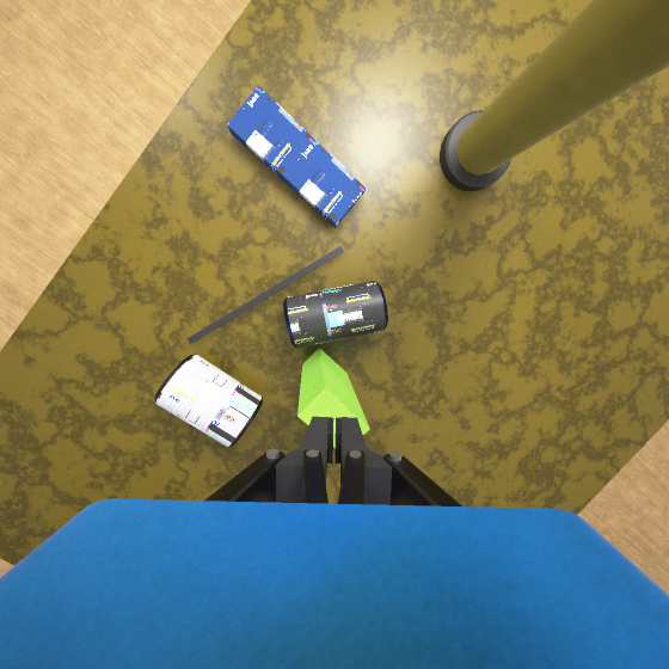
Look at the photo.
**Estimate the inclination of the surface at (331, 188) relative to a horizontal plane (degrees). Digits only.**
0

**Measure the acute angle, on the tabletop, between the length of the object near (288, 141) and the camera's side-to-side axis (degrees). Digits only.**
40

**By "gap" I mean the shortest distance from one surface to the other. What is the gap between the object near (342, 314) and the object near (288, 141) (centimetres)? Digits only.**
7.7

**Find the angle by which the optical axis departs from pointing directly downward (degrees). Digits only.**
10

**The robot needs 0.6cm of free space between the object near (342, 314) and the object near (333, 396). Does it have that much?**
yes

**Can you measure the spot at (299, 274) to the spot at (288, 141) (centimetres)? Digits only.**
15.6

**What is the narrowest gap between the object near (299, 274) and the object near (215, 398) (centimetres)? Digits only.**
1.9

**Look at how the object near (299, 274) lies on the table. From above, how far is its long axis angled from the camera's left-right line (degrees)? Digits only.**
31

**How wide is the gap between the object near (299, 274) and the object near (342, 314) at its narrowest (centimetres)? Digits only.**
2.0

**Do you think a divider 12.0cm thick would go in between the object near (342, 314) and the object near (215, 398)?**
no

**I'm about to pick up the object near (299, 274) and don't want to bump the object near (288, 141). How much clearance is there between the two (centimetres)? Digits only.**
2.4

